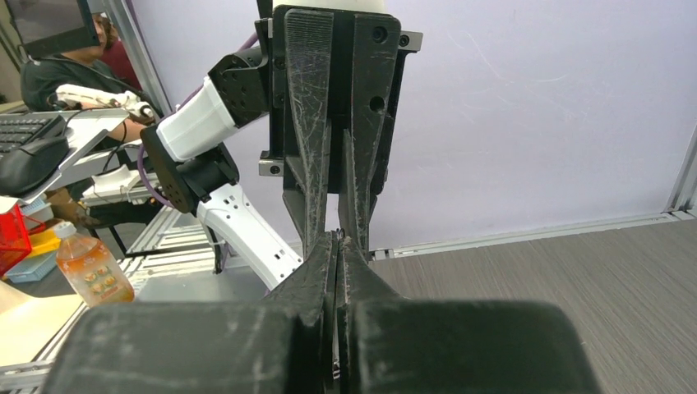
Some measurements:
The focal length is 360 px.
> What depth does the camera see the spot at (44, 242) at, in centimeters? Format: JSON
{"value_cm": 250.8}
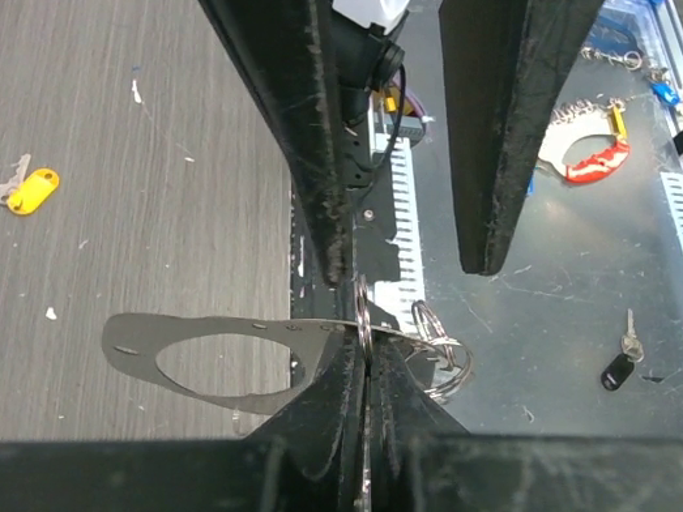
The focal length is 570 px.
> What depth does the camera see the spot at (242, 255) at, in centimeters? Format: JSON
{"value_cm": 51.7}
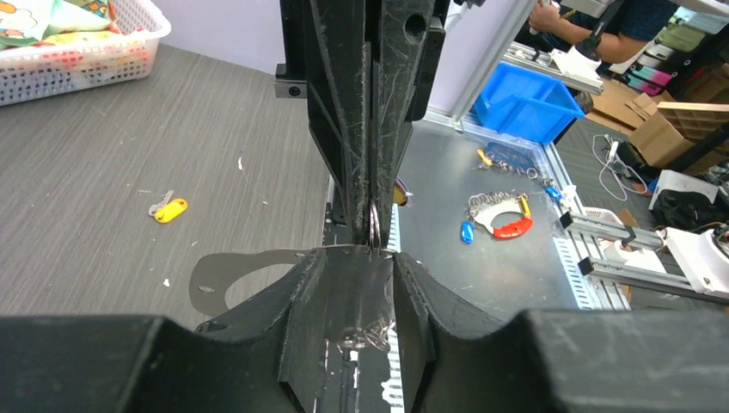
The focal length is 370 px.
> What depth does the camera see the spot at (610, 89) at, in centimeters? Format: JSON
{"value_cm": 398.9}
